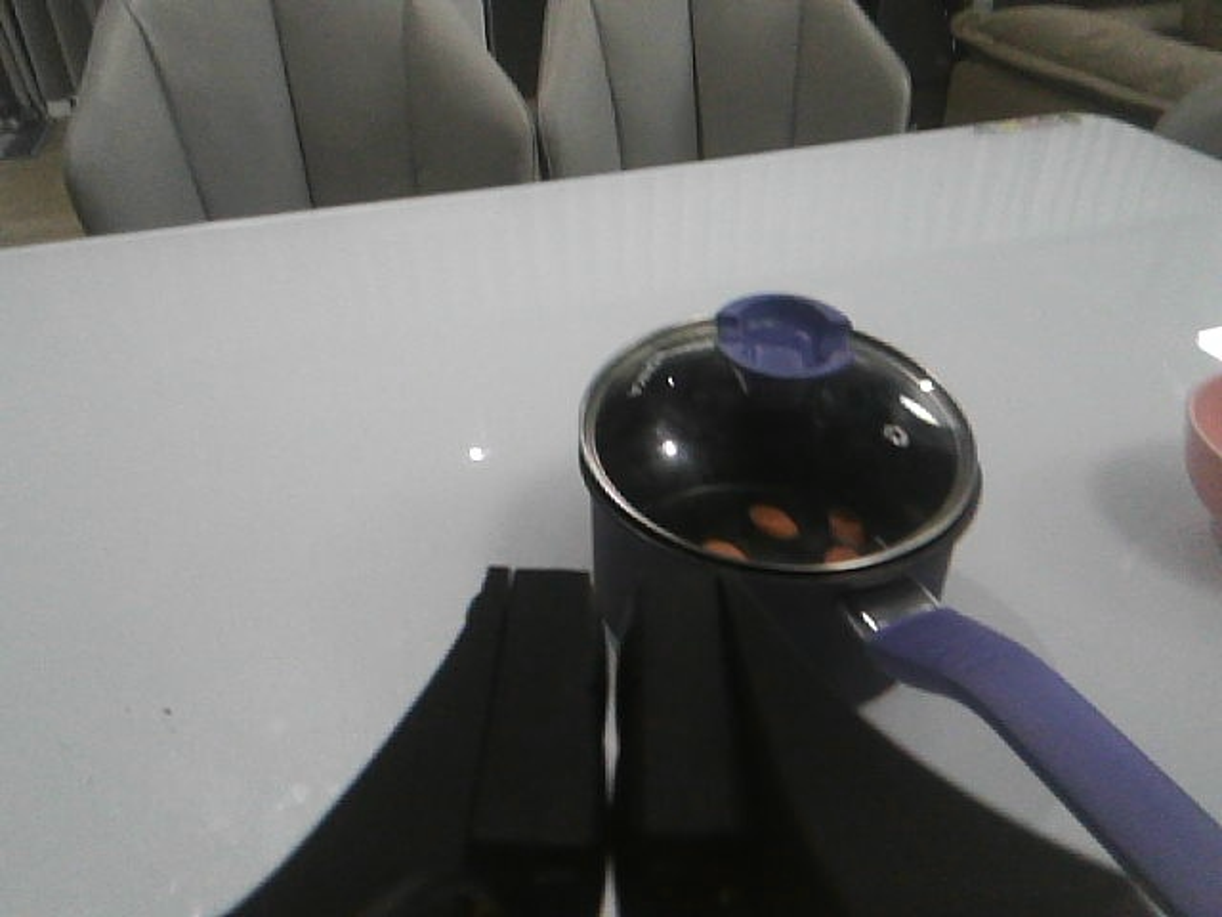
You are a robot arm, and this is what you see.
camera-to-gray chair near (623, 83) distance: 1175 mm
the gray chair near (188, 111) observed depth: 1022 mm
